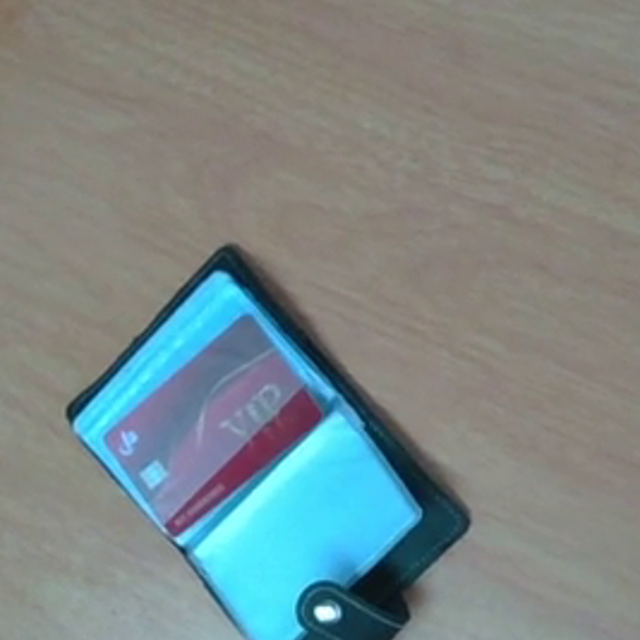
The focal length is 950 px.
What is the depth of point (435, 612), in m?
0.375
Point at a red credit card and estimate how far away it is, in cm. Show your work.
Location: (209, 425)
Endpoints: (138, 488), (287, 364)
Size in the image = sqrt((287 - 138)^2 + (488 - 364)^2) = 194 px
Actual size: about 8.4 cm
Distance = focal length * actual size / size in the image = 950 * 8.4 / 194 = 41.1 cm
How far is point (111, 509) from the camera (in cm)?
41.2
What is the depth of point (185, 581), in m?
0.402
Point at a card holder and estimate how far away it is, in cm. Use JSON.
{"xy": [264, 466], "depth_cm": 38.1}
